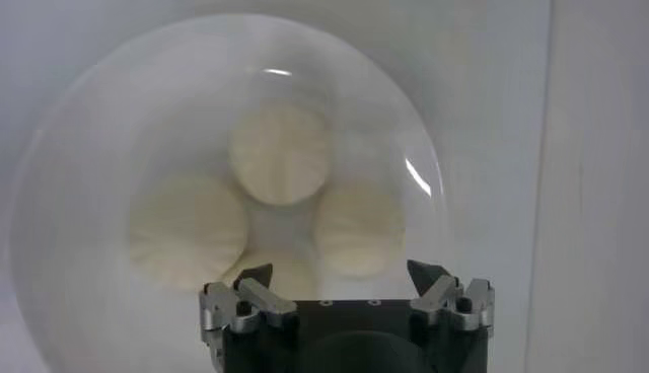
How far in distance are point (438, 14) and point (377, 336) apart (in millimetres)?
310

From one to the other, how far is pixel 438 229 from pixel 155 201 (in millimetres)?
234

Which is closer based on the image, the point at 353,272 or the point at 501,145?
the point at 353,272

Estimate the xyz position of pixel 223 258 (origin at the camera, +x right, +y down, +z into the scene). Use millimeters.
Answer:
(-69, 44, 223)

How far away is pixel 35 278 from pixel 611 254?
0.591m

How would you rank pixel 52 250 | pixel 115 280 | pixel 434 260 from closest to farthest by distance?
pixel 52 250
pixel 115 280
pixel 434 260

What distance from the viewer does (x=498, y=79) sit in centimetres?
35.2

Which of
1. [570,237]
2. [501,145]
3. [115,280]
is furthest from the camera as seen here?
[570,237]

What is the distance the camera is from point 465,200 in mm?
341

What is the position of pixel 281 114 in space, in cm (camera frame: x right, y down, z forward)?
(-3.6, -6.1, 26.1)

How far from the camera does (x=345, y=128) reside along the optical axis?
0.281m

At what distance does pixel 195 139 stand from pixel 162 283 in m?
0.102

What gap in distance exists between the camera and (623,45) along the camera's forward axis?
418mm

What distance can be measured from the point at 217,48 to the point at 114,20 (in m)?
0.073

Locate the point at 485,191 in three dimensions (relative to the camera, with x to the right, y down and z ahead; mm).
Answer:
(166, -2, 350)

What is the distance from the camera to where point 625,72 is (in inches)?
16.63

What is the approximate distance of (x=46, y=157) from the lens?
0.646 ft

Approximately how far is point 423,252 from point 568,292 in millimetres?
236

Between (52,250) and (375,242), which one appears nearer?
(52,250)

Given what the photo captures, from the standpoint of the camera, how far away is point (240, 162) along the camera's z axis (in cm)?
24.7

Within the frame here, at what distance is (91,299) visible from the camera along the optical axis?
0.710 feet

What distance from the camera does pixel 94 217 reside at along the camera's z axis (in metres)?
0.216
